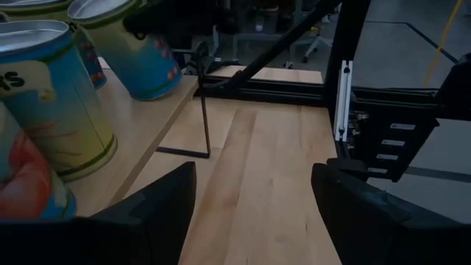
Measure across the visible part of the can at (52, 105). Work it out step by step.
Actual size ≈ 11.6 cm
Endpoints: (17, 21), (82, 176)
Apparent size = √((82 - 17)² + (176 - 21)²) = 168 px
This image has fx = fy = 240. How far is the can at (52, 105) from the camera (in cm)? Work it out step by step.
Depth = focal length · actual size / apparent size = 240 · 11.6 / 168 = 16.6 cm
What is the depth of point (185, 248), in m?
0.287
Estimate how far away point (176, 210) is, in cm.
7.7
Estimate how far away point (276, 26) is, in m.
2.591
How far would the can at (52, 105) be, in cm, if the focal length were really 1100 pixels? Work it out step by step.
Depth = focal length · actual size / apparent size = 1100 · 11.6 / 168 = 76.0 cm
